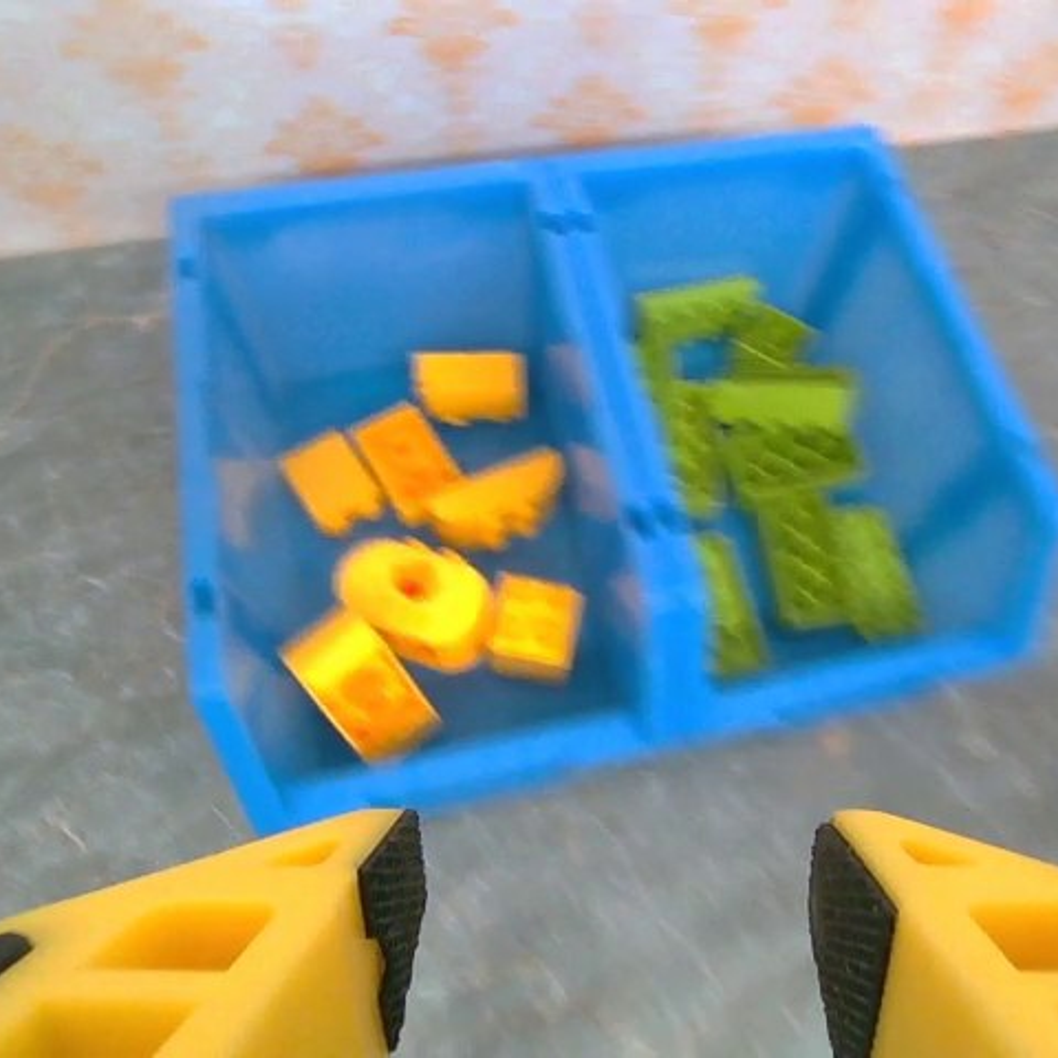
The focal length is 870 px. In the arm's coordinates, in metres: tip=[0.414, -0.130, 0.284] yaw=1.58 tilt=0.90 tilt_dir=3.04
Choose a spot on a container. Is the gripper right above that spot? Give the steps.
Container: at (461, 761)
Going straight down, the gripper lands at: (529, 917)
Offset right in the image ≈ -0.029 m
Offset up in the image ≈ 0.050 m
Image right, in the arm's axes = (cos(yaw), sin(yaw)) = (cos(1.58), sin(1.58)) = (-0.009, 1.000)
Image up, in the arm's axes = (-sin(yaw), cos(yaw)) = (-1.000, -0.009)
Move = offset right * image right + offset up * image up = -0.029 * (-0.009, 1.000) + 0.050 * (-1.000, -0.009) = (-0.050, -0.029) m
Goal = tip + move = (0.414, -0.130) + (-0.050, -0.029) = (0.364, -0.159) m
Length of the move = sqrt((-0.050)^2 + (-0.029)^2) = 0.058 m
Lined up (within 0.02 m)? 0.058 >= 0.02, so no
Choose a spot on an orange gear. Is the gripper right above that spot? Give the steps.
Orange gear: at (415, 600)
Going straight down, the gripper lands at: (529, 917)
Offset right in the image ≈ -0.053 m
Offset up in the image ≈ 0.117 m
Image right, in the arm's axes = (cos(yaw), sin(yaw)) = (cos(1.58), sin(1.58)) = (-0.009, 1.000)
Image up, in the arm's axes = (-sin(yaw), cos(yaw)) = (-1.000, -0.009)
Move = offset right * image right + offset up * image up = -0.053 * (-0.009, 1.000) + 0.117 * (-1.000, -0.009) = (-0.117, -0.054) m
Goal = tip + move = (0.414, -0.130) + (-0.117, -0.054) = (0.297, -0.184) m
Length of the move = sqrt((-0.117)^2 + (-0.054)^2) = 0.129 m
Lined up (within 0.02 m)? 0.129 >= 0.02, so no
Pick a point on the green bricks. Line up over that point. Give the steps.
Green bricks: at (783, 452)
Going straight down, the gripper lands at: (529, 917)
Offset right in the image ≈ 0.112 m
Offset up in the image ≈ 0.203 m
Image right, in the arm's axes = (cos(yaw), sin(yaw)) = (cos(1.58), sin(1.58)) = (-0.009, 1.000)
Image up, in the arm's axes = (-sin(yaw), cos(yaw)) = (-1.000, -0.009)
Move = offset right * image right + offset up * image up = 0.112 * (-0.009, 1.000) + 0.203 * (-1.000, -0.009) = (-0.204, 0.110) m
Goal = tip + move = (0.414, -0.130) + (-0.204, 0.110) = (0.210, -0.020) m
Length of the move = sqrt((-0.204)^2 + 0.110^2) = 0.232 m
Lined up before moving (within 0.02 m)? 0.232 >= 0.02, so no
